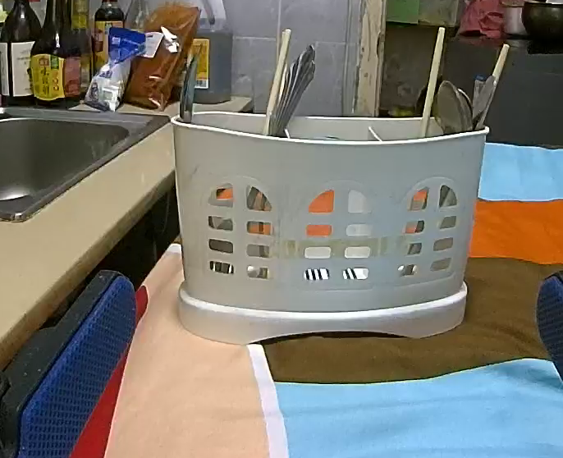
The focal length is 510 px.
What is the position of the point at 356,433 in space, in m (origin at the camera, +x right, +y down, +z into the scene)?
(0.033, 0.097, 0.222)

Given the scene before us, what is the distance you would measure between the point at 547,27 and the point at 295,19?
0.905 meters

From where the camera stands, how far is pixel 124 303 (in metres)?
0.111

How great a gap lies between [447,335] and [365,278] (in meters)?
0.069

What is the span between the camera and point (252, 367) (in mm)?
279

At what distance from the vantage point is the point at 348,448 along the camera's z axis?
21.1cm

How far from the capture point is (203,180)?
27.3 centimetres

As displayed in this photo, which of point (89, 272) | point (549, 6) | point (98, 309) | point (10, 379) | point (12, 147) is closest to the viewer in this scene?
point (10, 379)

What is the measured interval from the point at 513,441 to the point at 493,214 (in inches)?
12.23

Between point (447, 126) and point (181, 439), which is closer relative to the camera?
point (181, 439)

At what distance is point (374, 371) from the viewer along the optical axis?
10.66 inches

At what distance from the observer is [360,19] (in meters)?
0.904

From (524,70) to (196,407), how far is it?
1307 millimetres

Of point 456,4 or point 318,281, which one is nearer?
point 318,281

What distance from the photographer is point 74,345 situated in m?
0.088

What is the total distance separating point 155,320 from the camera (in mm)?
318

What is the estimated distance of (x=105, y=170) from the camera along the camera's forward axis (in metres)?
0.553

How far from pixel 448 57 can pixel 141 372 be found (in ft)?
5.416

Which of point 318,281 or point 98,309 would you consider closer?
point 98,309

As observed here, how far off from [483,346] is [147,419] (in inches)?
7.62

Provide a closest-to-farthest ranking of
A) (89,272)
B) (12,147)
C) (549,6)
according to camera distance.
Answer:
(89,272)
(12,147)
(549,6)

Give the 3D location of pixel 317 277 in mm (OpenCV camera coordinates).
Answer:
(20, 28, 286)

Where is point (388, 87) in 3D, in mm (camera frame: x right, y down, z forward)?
(461, -606, 2080)
